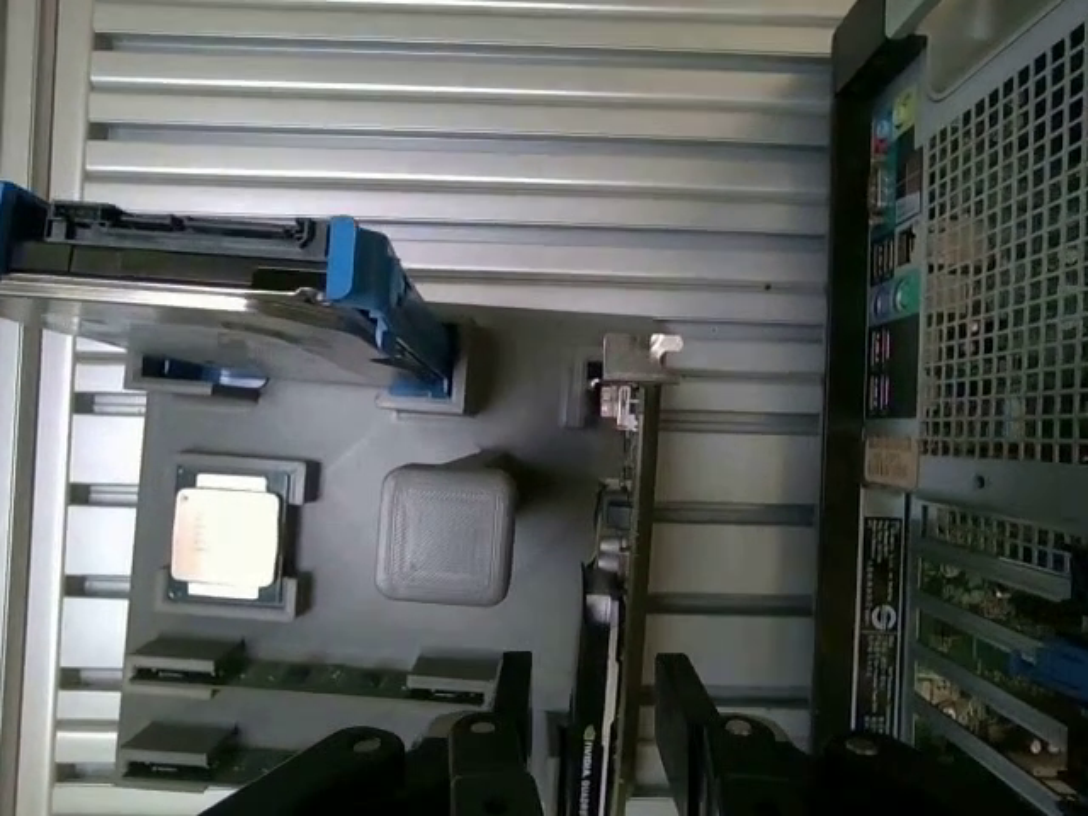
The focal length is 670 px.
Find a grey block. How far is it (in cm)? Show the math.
Position in the image: (444, 532)
Edges: (443, 605), (449, 462)
Apparent size = √((449 − 443)² + (605 − 462)²) = 143 px
Real size ≈ 3.1 cm
Depth = focal length × real size ÷ apparent size = 670 × 3.1 ÷ 143 = 14.5 cm
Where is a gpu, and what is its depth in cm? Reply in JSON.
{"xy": [616, 561], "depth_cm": 21.6}
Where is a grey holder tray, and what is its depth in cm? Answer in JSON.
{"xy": [340, 425], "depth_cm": 28.5}
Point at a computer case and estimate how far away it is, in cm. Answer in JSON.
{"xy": [986, 257], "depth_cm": 20.0}
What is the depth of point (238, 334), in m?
0.17
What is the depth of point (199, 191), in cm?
29.5
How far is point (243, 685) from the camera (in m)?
0.25
